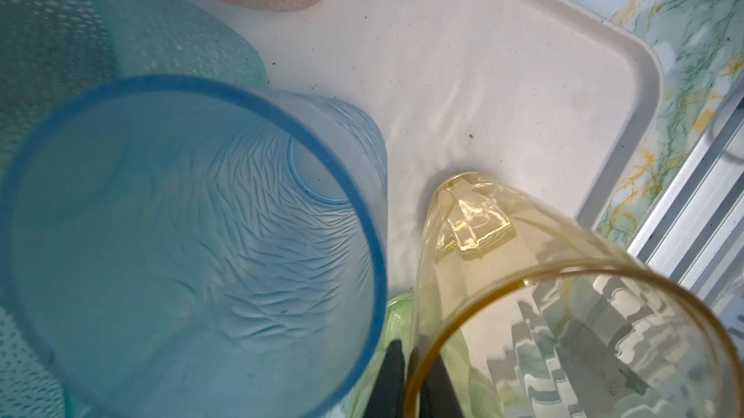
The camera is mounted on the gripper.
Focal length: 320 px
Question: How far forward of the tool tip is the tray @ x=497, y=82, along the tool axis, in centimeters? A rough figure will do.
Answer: Roughly 13 centimeters.

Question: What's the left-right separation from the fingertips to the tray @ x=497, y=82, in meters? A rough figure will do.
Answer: Estimate: 0.05 meters to the right.

